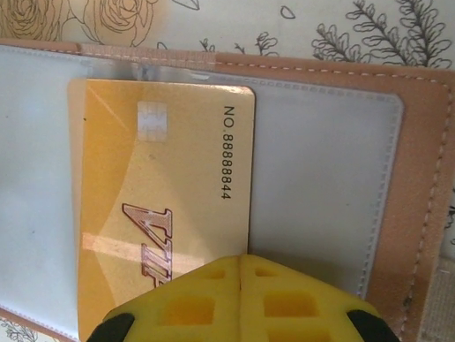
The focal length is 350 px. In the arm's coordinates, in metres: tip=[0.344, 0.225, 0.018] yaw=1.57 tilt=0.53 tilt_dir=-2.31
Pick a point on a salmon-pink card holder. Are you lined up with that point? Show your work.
Salmon-pink card holder: pixel (431, 196)
Going straight down, the gripper lands at: (242, 270)
Offset right in the picture ≈ 0.045 m
Offset up in the picture ≈ 0.024 m
Picture right, in the arm's axes = (cos(yaw), sin(yaw)) = (cos(1.57), sin(1.57)) = (0.001, 1.000)
Picture up, in the arm's axes = (-sin(yaw), cos(yaw)) = (-1.000, 0.001)
Move = offset right × picture right + offset up × picture up = 0.045 × (0.001, 1.000) + 0.024 × (-1.000, 0.001) = (-0.024, 0.045) m
Target = tip + move = (0.344, 0.225) + (-0.024, 0.045) = (0.320, 0.270) m
Length of the move = √((-0.024)² + 0.045²) = 0.051 m
Lined up (within 0.02 m)? 0.051 ≥ 0.02, so no
